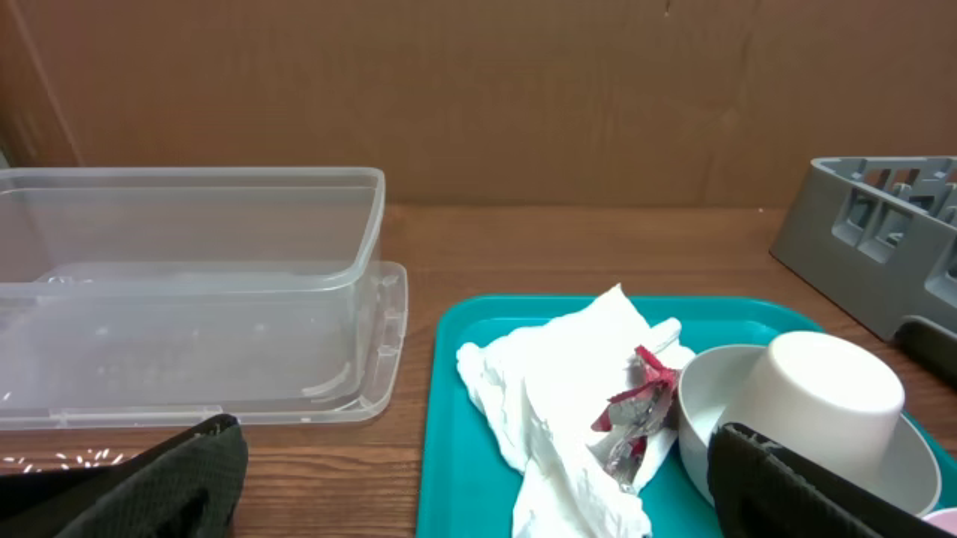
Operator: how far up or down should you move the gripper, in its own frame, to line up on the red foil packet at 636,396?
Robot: The TCP, moving up or down in gripper coordinates to center on the red foil packet at 636,396, needs to go 132mm down.
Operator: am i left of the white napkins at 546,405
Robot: Yes.
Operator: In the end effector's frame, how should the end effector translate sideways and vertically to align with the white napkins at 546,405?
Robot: The sideways and vertical offset from the gripper's axis to the white napkins at 546,405 is 39mm right and 125mm down.
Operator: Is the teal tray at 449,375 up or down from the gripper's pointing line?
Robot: In the gripper's frame, pointing straight at the teal tray at 449,375 requires the gripper to move down.
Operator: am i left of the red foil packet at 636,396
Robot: Yes.
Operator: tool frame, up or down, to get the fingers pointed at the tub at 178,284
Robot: In the gripper frame, pointing straight at the tub at 178,284 requires the gripper to move down.
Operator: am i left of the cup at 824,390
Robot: Yes.
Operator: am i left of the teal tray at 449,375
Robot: No.
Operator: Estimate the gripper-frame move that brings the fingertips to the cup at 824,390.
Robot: The hand-frame displacement from the fingertips to the cup at 824,390 is 155mm right, 72mm down and 101mm forward.
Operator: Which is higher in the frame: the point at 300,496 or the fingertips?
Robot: In the frame, the fingertips appear higher than the point at 300,496.
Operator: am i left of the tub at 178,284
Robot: No.
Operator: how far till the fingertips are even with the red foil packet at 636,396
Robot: Along the gripper's pointing direction, the red foil packet at 636,396 lies ahead of the fingertips by 167mm.
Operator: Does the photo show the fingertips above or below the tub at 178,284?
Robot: The fingertips appear below the tub at 178,284 in the photo.
